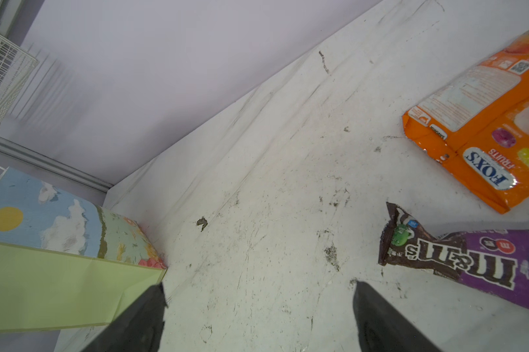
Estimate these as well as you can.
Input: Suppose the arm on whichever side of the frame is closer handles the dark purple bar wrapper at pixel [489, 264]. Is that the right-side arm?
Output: yes
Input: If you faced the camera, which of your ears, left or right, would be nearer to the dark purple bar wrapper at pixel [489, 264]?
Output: left
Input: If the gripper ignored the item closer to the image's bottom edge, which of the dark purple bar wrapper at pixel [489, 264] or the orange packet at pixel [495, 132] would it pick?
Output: the orange packet
